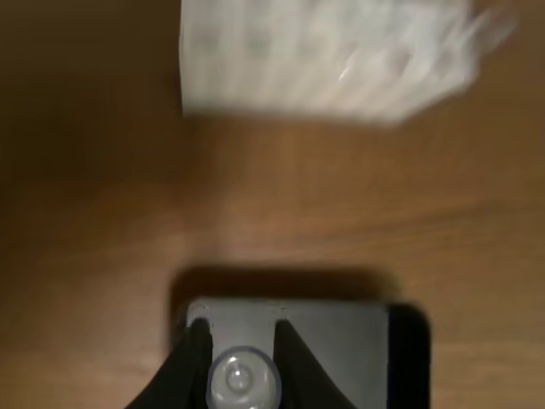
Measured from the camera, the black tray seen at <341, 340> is 29.3 centimetres away.
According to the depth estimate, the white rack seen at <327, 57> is 22.3 centimetres from the camera.
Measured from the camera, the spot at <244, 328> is 27.9 centimetres away.
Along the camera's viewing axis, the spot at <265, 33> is 20.7 centimetres out.
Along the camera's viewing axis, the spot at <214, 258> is 27.8 centimetres out.
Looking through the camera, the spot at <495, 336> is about 33.0 centimetres away.
